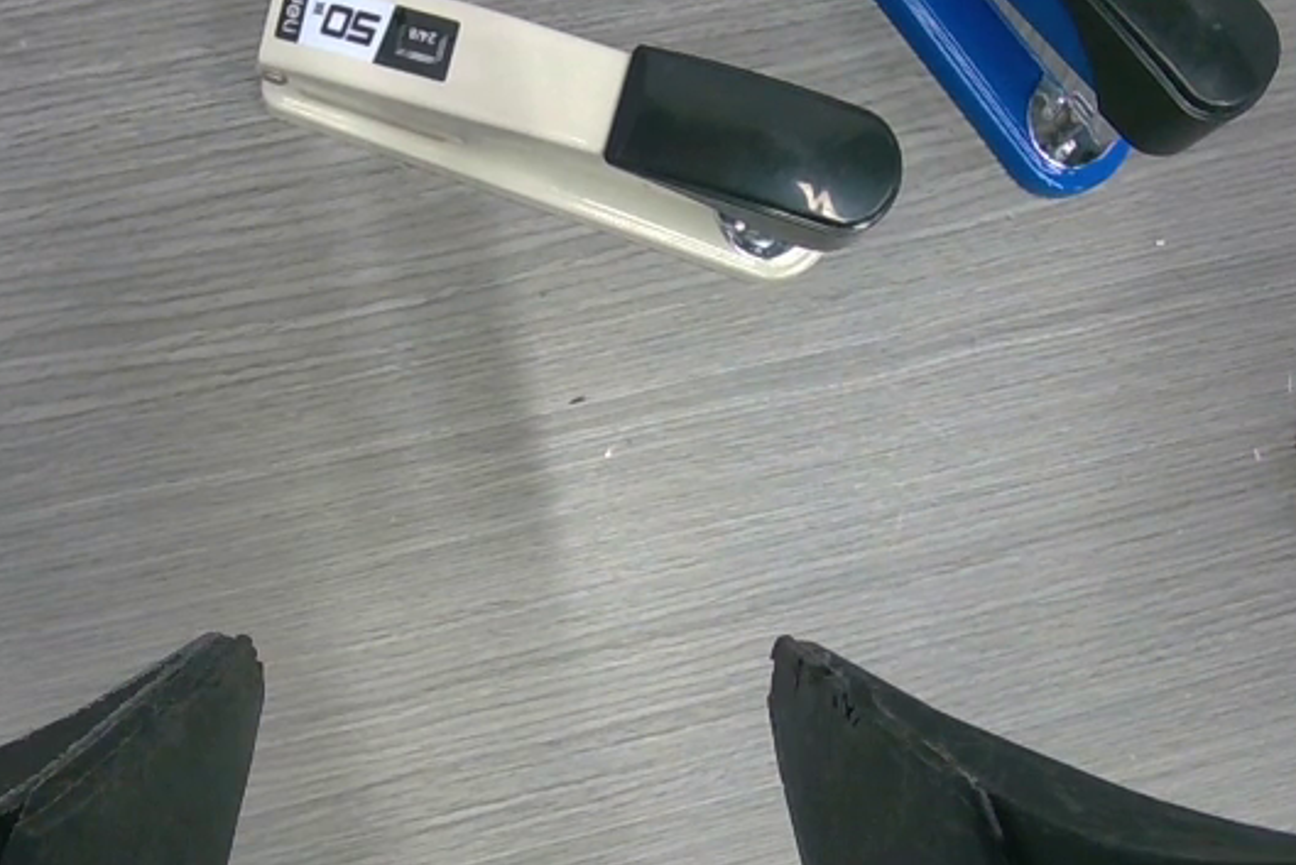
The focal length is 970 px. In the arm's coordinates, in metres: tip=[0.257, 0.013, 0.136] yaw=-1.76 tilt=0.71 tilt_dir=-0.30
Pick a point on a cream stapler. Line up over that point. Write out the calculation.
Cream stapler: pixel (738, 170)
Going straight down, the gripper lands at: (472, 528)
Error right in the picture ≈ 0.054 m
Error up in the picture ≈ 0.086 m
Picture right, in the arm's axes = (cos(yaw), sin(yaw)) = (cos(-1.76), sin(-1.76)) = (-0.188, -0.982)
Picture up, in the arm's axes = (-sin(yaw), cos(yaw)) = (0.982, -0.188)
Move = error right × picture right + error up × picture up = 0.054 × (-0.188, -0.982) + 0.086 × (0.982, -0.188) = (0.074, -0.069) m
New position = tip + move = (0.257, 0.013) + (0.074, -0.069) = (0.331, -0.056) m
Length of the move = √(0.074² + (-0.069)²) = 0.101 m
Lined up before moving (within 0.02 m)? 0.101 ≥ 0.02, so no
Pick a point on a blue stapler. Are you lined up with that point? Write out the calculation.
Blue stapler: pixel (1081, 52)
Going straight down, the gripper lands at: (472, 528)
Error right in the picture ≈ 0.137 m
Error up in the picture ≈ 0.116 m
Picture right, in the arm's axes = (cos(yaw), sin(yaw)) = (cos(-1.76), sin(-1.76)) = (-0.188, -0.982)
Picture up, in the arm's axes = (-sin(yaw), cos(yaw)) = (0.982, -0.188)
Move = error right × picture right + error up × picture up = 0.137 × (-0.188, -0.982) + 0.116 × (0.982, -0.188) = (0.088, -0.156) m
New position = tip + move = (0.257, 0.013) + (0.088, -0.156) = (0.345, -0.143) m
Length of the move = √(0.088² + (-0.156)²) = 0.179 m
Lined up (within 0.02 m)? 0.179 ≥ 0.02, so no
